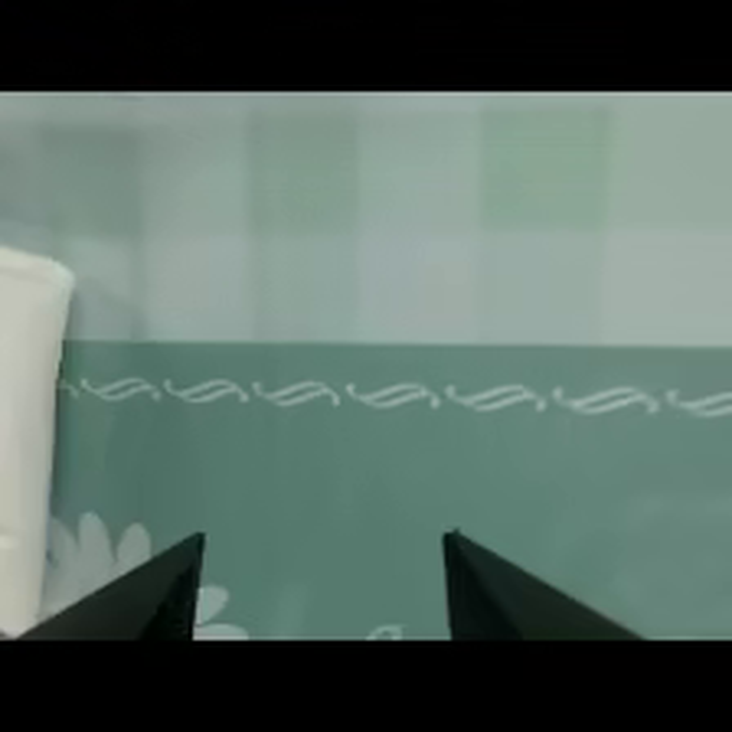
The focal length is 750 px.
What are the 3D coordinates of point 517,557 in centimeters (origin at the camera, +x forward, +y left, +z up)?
(26.6, -7.1, -5.3)

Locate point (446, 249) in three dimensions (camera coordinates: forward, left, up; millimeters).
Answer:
(249, -43, 53)

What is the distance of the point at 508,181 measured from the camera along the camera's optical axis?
240 millimetres

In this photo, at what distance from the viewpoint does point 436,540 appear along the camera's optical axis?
27.2 cm

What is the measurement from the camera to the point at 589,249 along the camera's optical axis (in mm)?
238

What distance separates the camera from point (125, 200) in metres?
0.272

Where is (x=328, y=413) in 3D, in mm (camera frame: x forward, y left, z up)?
(271, -4, -2)

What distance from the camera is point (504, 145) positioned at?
0.238 metres

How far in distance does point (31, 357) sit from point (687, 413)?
0.760ft

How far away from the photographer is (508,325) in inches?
9.78

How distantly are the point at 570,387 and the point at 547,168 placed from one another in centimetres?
7.0

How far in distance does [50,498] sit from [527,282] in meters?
0.204

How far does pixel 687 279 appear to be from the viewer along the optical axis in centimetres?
23.2

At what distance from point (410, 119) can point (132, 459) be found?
6.42 inches

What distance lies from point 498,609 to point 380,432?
0.118m

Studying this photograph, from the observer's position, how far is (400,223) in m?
0.251

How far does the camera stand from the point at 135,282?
279mm

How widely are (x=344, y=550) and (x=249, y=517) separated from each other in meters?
0.039
